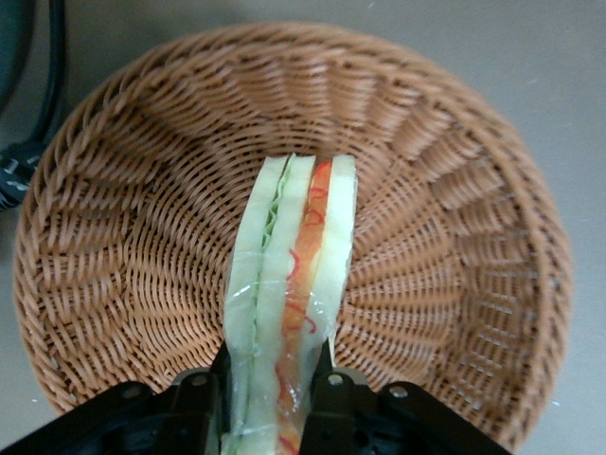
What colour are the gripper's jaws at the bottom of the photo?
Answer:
Black
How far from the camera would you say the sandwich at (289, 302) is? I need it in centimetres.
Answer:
14.5
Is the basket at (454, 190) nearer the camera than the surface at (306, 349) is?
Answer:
No
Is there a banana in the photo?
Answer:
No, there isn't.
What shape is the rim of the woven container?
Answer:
The rim of the woven container is round.
